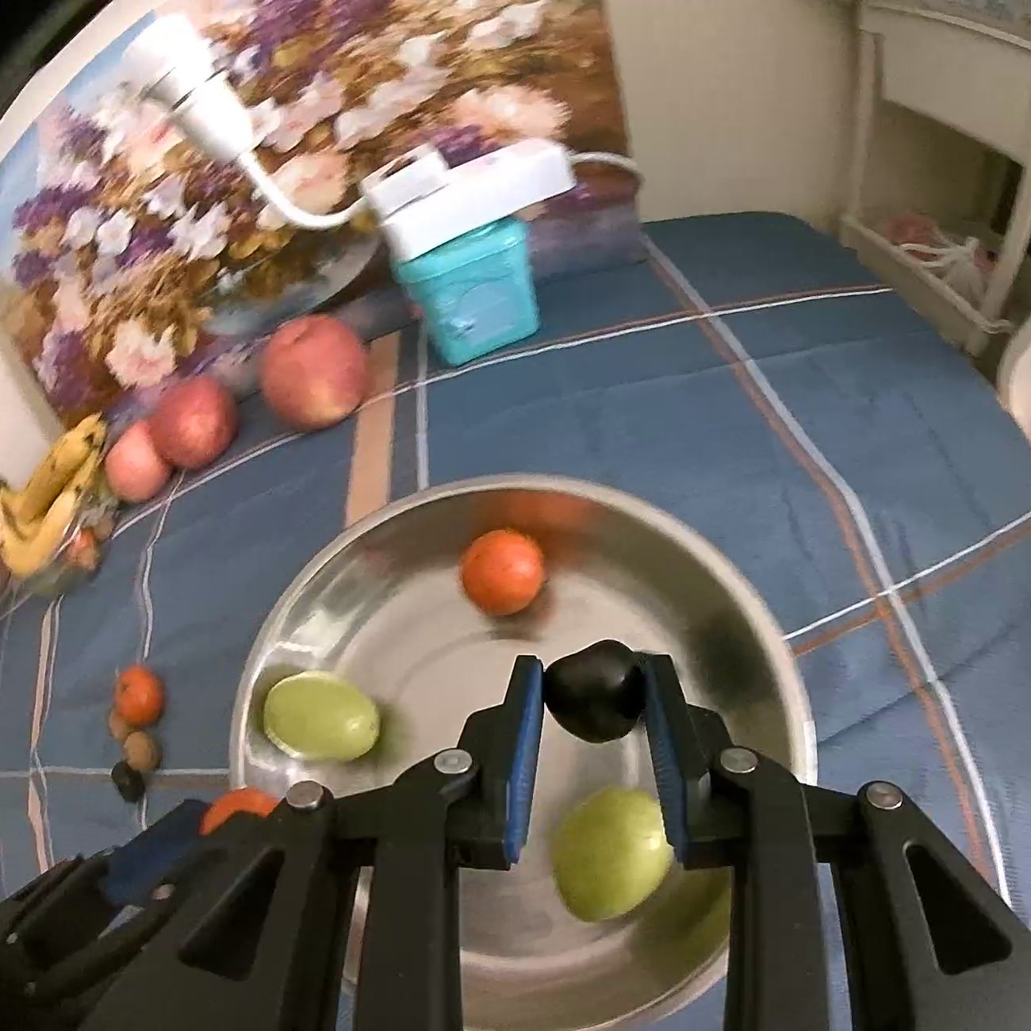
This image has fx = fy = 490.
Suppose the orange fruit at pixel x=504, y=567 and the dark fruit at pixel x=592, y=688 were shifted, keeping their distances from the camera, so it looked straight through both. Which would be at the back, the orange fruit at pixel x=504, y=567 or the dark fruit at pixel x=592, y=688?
The orange fruit.

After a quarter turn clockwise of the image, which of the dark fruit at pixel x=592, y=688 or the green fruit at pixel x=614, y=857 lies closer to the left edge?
The green fruit.

